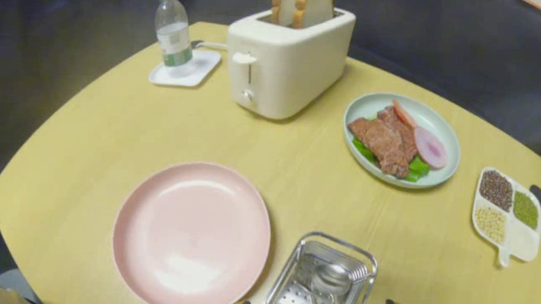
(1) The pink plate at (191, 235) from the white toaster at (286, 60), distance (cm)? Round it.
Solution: 29 cm
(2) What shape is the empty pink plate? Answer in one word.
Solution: Round
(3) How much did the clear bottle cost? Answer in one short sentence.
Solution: I can't tell the bottle's price from the photo.
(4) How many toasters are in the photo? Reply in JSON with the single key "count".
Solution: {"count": 1}
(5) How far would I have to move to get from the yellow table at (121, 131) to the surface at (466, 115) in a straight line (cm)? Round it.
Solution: 72 cm
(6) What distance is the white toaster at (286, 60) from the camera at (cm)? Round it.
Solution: 36 cm
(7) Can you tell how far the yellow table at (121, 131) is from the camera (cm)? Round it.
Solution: 49 cm
